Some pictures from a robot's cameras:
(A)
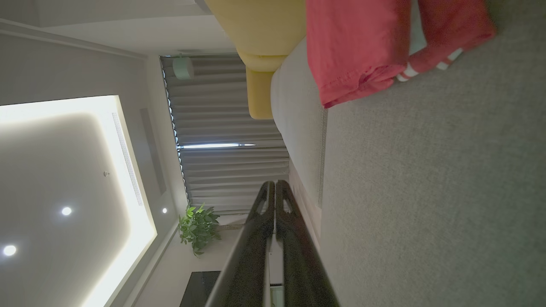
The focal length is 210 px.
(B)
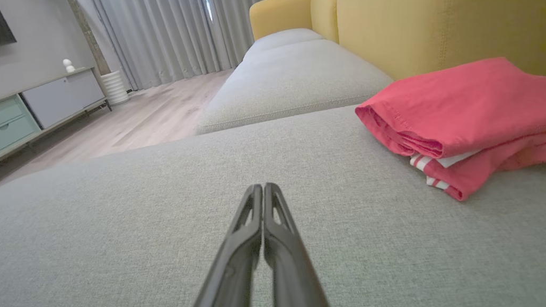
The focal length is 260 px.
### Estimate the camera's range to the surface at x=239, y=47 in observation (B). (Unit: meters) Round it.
The surface at x=239, y=47 in observation (B) sits about 3.6 meters away.

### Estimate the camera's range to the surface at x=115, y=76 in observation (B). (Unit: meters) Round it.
Close to 3.1 meters.

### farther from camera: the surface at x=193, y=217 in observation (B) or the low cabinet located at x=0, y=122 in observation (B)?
Looks like the low cabinet located at x=0, y=122 in observation (B).

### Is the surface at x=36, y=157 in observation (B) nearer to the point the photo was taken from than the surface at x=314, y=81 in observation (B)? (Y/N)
N

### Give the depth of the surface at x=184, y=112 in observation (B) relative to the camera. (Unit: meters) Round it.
2.2 meters or so.

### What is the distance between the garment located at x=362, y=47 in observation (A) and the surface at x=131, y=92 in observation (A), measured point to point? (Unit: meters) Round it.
The distance is about 3.7 meters.

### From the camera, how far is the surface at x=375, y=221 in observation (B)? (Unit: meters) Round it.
Close to 0.2 meters.

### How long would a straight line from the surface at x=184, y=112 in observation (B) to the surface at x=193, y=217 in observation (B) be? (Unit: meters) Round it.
They're about 2.1 meters apart.

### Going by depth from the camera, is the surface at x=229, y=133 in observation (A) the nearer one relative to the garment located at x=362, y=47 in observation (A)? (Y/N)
N

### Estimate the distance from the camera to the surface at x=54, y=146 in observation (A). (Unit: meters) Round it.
The depth is 2.0 meters.

